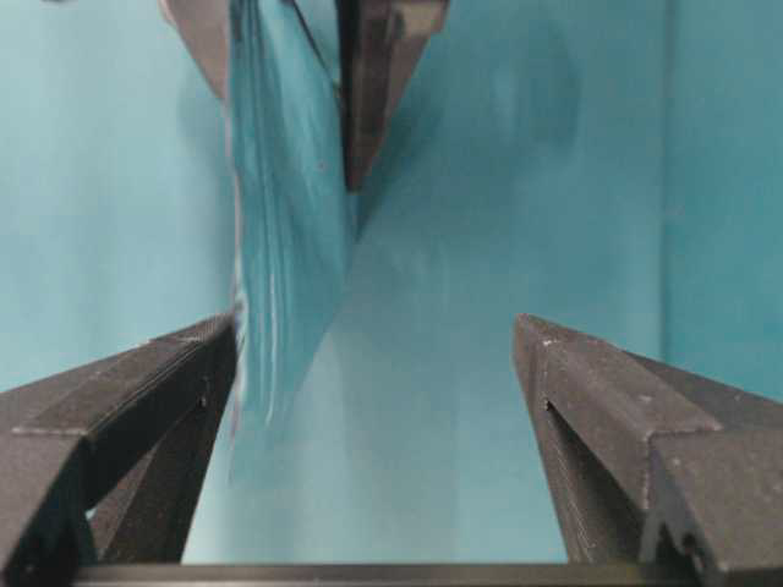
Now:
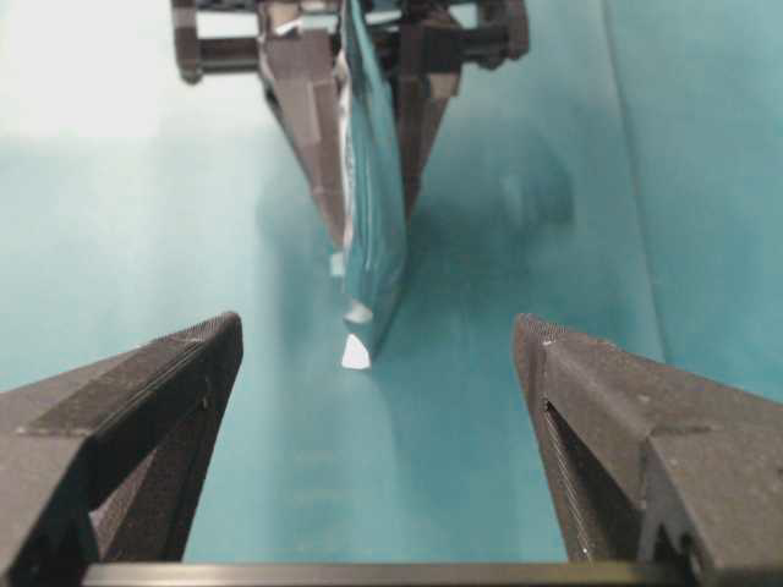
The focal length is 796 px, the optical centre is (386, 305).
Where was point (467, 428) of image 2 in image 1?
[429, 383]
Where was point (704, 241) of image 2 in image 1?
[724, 167]
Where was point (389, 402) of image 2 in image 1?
[345, 353]
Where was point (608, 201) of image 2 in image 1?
[621, 111]
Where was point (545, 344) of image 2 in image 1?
on the gripper
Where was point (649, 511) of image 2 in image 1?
on the gripper
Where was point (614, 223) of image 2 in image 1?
[624, 141]
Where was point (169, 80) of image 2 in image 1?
out of view
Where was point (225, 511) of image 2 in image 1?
hidden
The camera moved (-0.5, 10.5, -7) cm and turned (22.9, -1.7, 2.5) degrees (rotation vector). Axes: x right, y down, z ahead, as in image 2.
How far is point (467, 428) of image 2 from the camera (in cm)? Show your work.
In image 1: (429, 383)
Lens distortion: small
Without the rotation = (429, 383) rotated by (-22.9, 1.7, -2.5) degrees = (472, 735)
Parallax in y = 735 - 428 = 307 px
Pixels from centre = 735 - 305 = 430 px
Depth = (focal length * move down - pixels from centre * move ahead) / parallax = (796 * 10.5 - 430 * (-7)) / 307 = (8358 - (-3010)) / 307 = 11368 / 307 = 37.0 cm
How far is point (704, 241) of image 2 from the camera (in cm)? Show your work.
In image 1: (724, 167)
Lens distortion: small
Without the rotation = (724, 167) rotated by (-22.9, 1.7, -2.5) degrees = (756, 474)
Parallax in y = 474 - 241 = 233 px
Pixels from centre = 474 - 305 = 169 px
Depth = (focal length * move down - pixels from centre * move ahead) / parallax = (796 * 10.5 - 169 * (-7)) / 233 = (8358 - (-1183)) / 233 = 9541 / 233 = 40.9 cm
